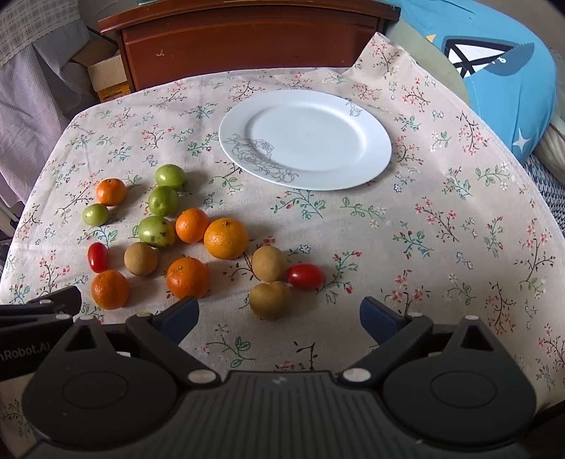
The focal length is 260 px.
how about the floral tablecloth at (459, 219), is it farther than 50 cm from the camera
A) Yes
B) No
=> B
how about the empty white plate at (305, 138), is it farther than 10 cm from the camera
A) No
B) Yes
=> B
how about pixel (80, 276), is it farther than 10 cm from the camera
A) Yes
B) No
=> A
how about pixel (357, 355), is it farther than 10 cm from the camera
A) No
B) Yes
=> B
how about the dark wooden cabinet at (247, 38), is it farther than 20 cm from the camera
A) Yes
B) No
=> A
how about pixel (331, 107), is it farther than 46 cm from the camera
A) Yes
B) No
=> B
